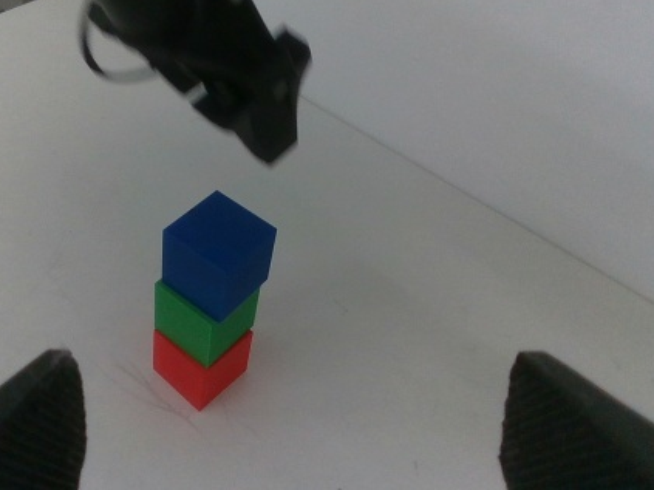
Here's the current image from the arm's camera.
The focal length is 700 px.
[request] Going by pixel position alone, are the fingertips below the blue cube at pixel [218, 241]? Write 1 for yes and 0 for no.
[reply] 1.
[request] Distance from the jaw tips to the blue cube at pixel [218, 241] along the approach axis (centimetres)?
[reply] 28.1 cm more.
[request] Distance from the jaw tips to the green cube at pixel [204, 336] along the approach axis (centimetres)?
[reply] 29.3 cm more.
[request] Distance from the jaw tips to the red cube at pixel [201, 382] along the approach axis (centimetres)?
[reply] 31.6 cm more.
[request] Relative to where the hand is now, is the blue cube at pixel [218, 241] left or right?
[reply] The answer is left.
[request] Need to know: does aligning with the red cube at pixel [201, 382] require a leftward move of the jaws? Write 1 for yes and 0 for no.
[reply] 1
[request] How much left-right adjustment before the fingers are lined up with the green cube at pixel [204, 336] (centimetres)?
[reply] About 4.4 cm left, I think.
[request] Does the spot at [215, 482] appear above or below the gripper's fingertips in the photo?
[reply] The spot at [215, 482] appears below the gripper's fingertips in the photo.
